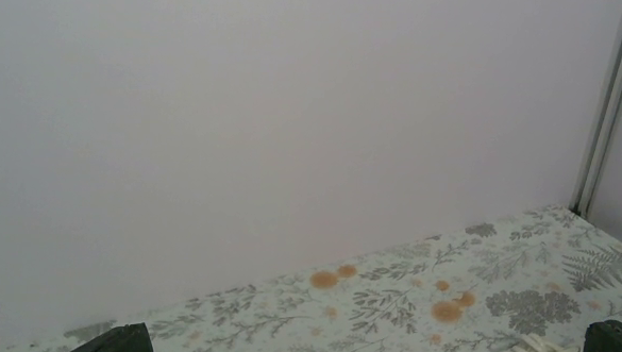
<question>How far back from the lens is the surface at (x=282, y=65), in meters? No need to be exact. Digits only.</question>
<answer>0.54</answer>
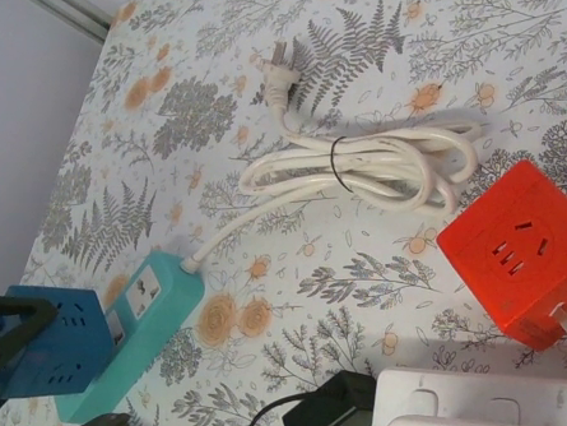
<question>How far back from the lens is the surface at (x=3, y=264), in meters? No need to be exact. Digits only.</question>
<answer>0.72</answer>
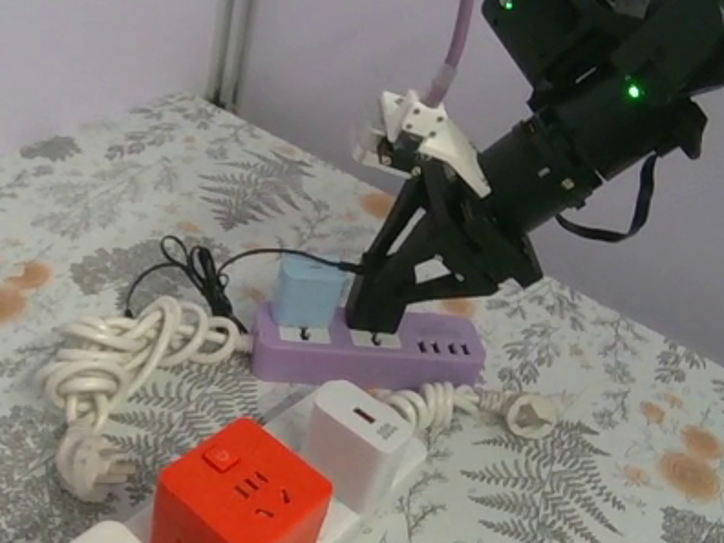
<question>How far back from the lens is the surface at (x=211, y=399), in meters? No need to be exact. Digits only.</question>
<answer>0.50</answer>
